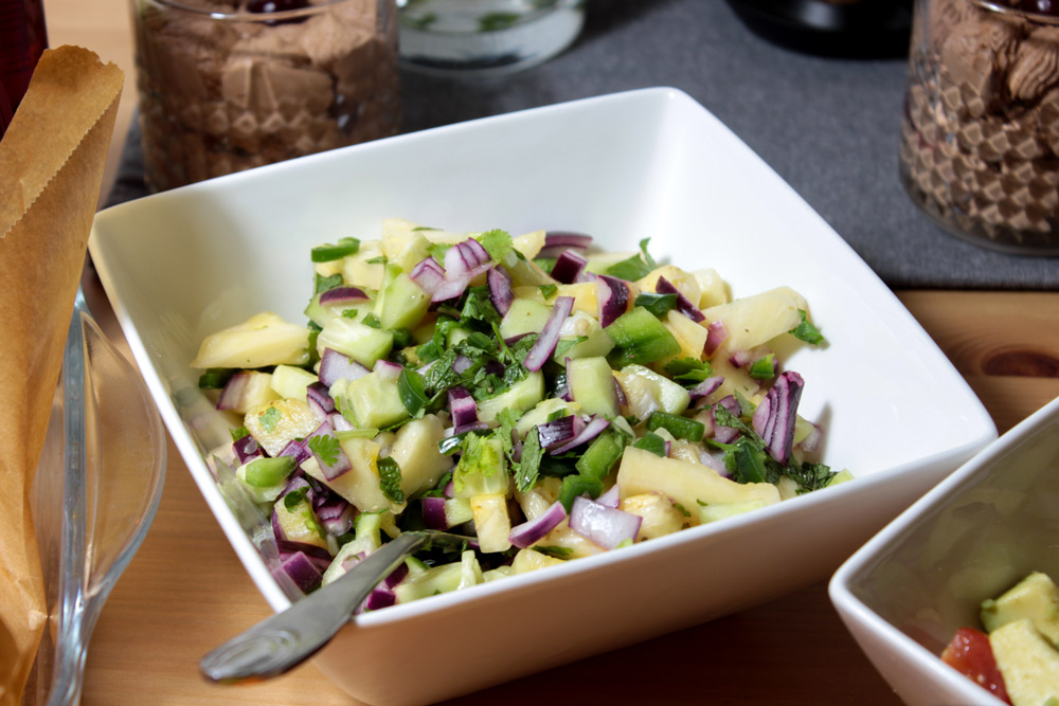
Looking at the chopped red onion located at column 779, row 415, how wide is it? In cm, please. 1.3 centimetres
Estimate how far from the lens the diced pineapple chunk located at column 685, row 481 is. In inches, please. 17.2 inches
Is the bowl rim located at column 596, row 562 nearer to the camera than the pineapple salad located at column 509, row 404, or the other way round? The bowl rim
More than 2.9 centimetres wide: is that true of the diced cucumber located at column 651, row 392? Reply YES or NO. NO
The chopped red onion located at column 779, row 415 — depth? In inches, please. 18.6 inches
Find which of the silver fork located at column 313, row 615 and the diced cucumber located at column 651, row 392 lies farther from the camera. The diced cucumber
